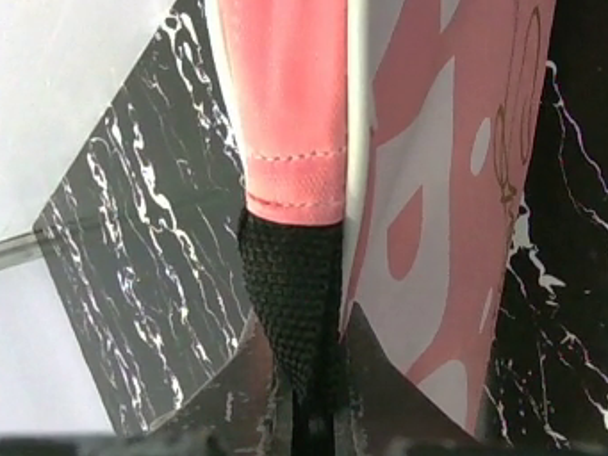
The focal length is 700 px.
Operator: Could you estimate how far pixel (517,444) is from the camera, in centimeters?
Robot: 36.8 centimeters.
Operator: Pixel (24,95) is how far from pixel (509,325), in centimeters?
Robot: 41.0 centimeters.
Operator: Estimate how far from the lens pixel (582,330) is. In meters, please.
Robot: 0.317 meters.
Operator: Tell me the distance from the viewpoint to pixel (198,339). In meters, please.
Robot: 0.633 meters.
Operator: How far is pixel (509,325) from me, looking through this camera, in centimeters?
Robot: 35.1 centimeters.
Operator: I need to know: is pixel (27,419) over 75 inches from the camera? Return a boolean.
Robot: False
